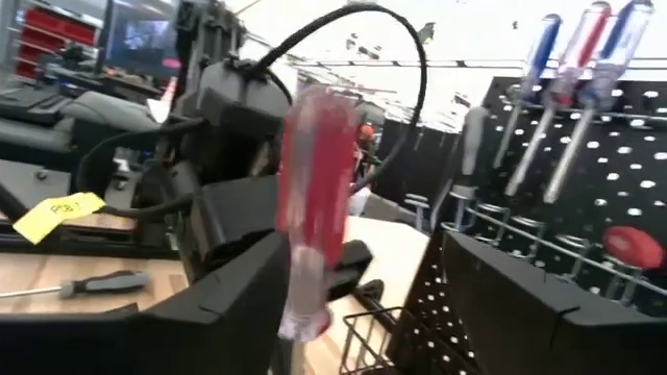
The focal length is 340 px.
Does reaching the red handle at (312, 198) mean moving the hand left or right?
left
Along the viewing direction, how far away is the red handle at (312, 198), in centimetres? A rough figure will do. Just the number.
11
